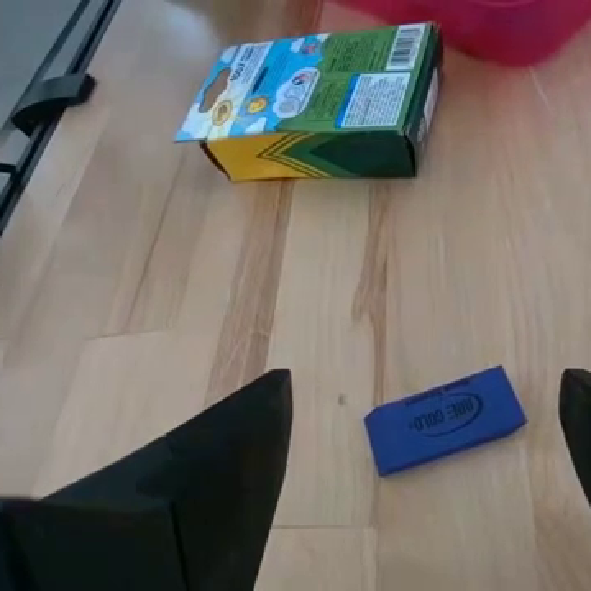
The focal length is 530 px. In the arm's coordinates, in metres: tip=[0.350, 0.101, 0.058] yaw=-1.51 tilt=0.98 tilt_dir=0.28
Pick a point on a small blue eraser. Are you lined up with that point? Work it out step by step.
Small blue eraser: at (463, 412)
Spot straight below the gripper: (473, 472)
Offset right in the image ~ 0.000 m
Offset up in the image ~ 0.017 m
Image right, in the arm's axes = (cos(yaw), sin(yaw)) = (cos(-1.51), sin(-1.51)) = (0.061, -0.998)
Image up, in the arm's axes = (-sin(yaw), cos(yaw)) = (0.998, 0.061)
Move = offset right * image right + offset up * image up = 0.000 * (0.061, -0.998) + 0.017 * (0.998, 0.061) = (0.017, 0.001) m
Goal = tip + move = (0.350, 0.101) + (0.017, 0.001) = (0.367, 0.102) m
Length of the move = sqrt(0.017**2 + 0.001**2) = 0.017 m
Lined up (within 0.02 m)? 0.017 < 0.02, so yes
